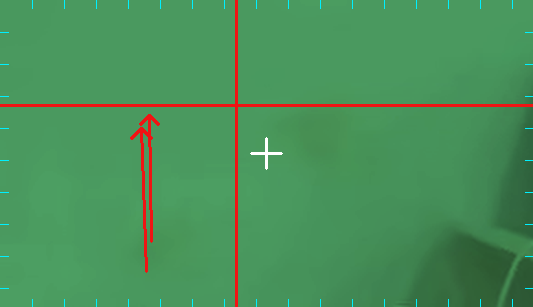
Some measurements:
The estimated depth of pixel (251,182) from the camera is 727 millimeters.
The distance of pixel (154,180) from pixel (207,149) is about 71 millimeters.
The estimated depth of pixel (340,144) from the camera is 744 millimeters.
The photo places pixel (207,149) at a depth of 719 millimeters.
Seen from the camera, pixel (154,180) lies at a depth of 710 millimeters.
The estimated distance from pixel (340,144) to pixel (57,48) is 348 millimeters.
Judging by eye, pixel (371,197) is 754 millimeters from the camera.
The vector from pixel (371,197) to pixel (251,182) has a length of 152 millimeters.
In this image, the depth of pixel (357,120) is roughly 746 millimeters.
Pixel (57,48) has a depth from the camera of 682 millimeters.
